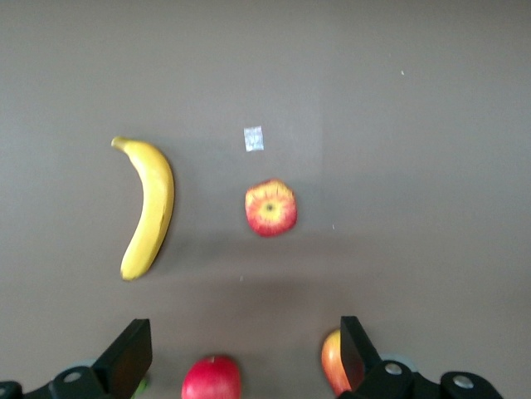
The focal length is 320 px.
Question: In the wrist camera's frame, what's the left/right, up/down and forward/back translation from the mango-like fruit near (333, 371) to the banana near (148, 209)? I need it in mm. Use signs: + is right and up and forward.
Answer: [-236, +208, +2]

Question: Which way, left or right, should the banana be dragged across the image to reach the apple?
Answer: right

Question: The crowned fruit near (213, 378) is fixed in place; which horizontal direction should the mango-like fruit near (333, 371) be shifted to reach it?
Answer: left

Question: Approaching the apple: gripper down or up in the image?
Answer: up

